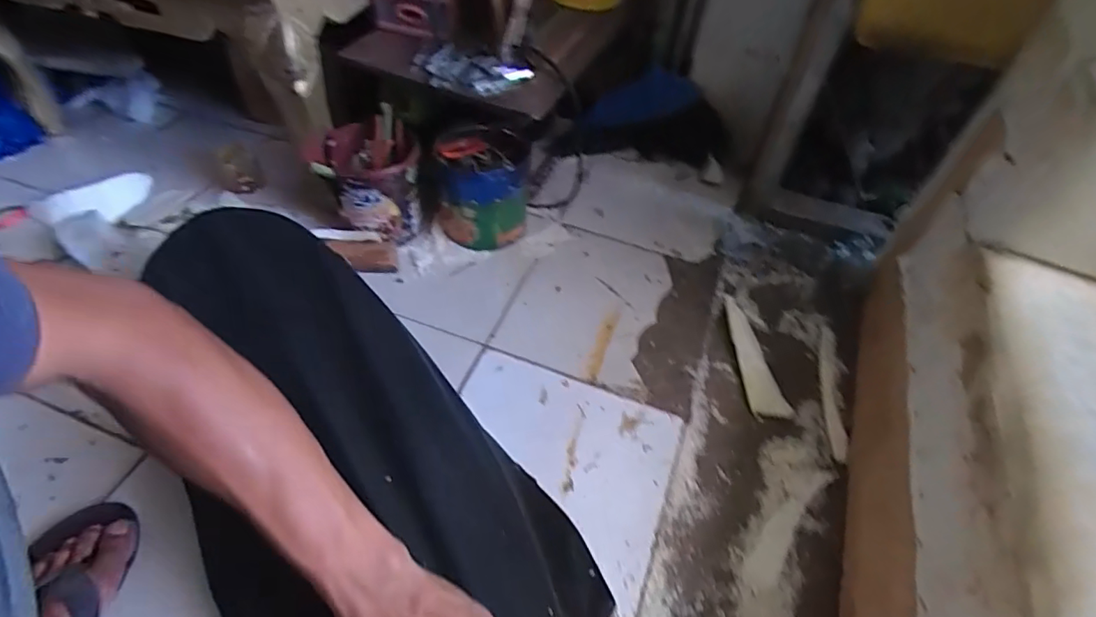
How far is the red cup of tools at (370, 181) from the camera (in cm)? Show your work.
Edges: (340, 126), (413, 237)
True size: about 21.0 cm
Size in pixels = sqrt((413 - 340)^2 + (237 - 126)^2) = 133 px
Focal length: about 550 px
Distance = focal length * true size / size in pixels = 550 * 21.0 / 133 = 86.8 cm
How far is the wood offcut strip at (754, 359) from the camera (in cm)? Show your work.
Edges: (725, 293), (788, 418)
True size: about 21.0 cm
Size in pixels = sqrt((788 - 725)^2 + (418 - 293)^2) = 140 px
Distance = focal length * true size / size in pixels = 550 * 21.0 / 140 = 82.5 cm
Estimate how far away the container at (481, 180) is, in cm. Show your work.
Edges: (481, 125), (481, 250)
True size: about 20.4 cm
Size in pixels = 250 - 125 = 125 px
Distance = focal length * true size / size in pixels = 550 * 20.4 / 125 = 89.8 cm
